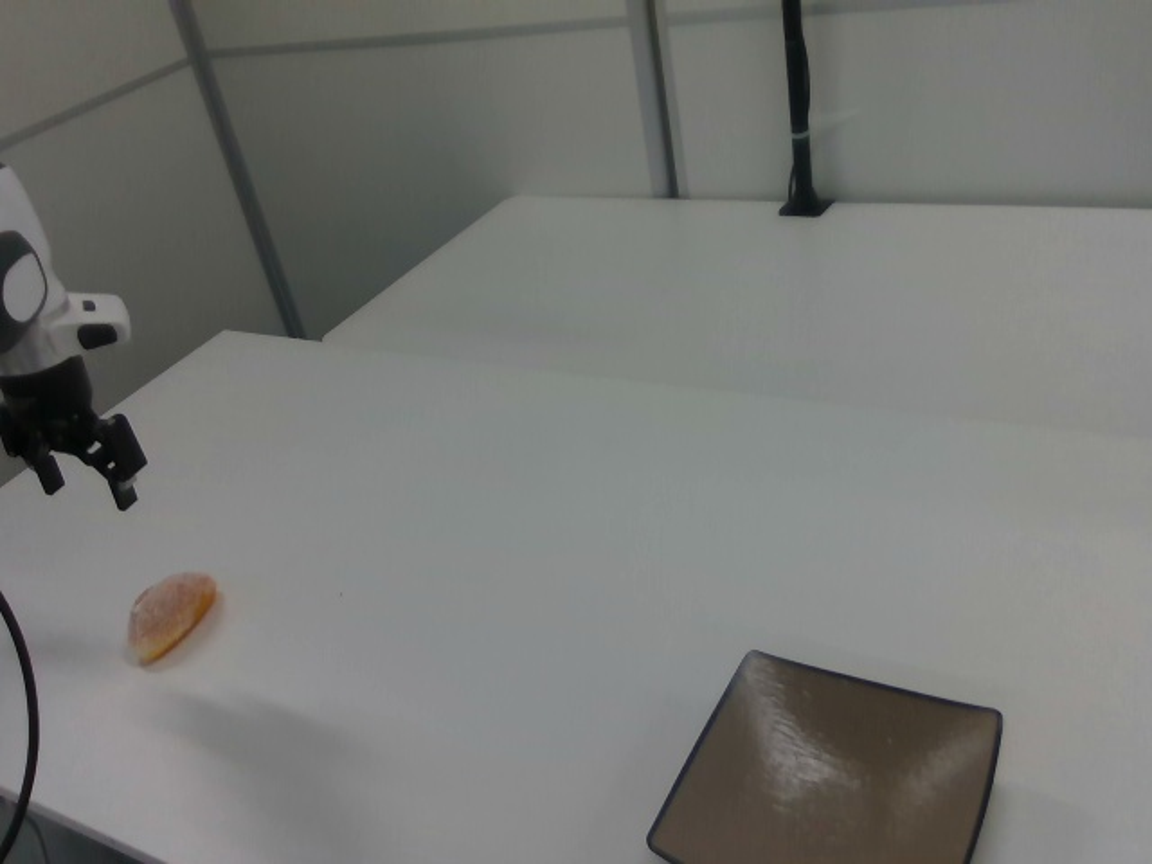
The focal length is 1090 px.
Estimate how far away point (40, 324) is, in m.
0.961
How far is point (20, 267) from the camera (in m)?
0.883
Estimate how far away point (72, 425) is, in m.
1.033
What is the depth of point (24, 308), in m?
0.887
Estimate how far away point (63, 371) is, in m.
1.000
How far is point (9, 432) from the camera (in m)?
1.074
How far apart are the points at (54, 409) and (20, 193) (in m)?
0.199
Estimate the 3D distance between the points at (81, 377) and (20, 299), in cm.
15.2
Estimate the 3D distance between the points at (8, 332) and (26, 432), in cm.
25.8
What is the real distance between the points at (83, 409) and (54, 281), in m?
0.124
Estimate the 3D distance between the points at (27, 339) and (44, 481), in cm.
20.1
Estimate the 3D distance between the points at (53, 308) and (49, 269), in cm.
3.5
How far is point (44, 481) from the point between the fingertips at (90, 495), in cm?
4.8
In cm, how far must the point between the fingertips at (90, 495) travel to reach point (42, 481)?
5.0
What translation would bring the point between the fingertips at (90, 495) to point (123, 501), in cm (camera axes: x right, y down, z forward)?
4.4, 0.4, -2.6
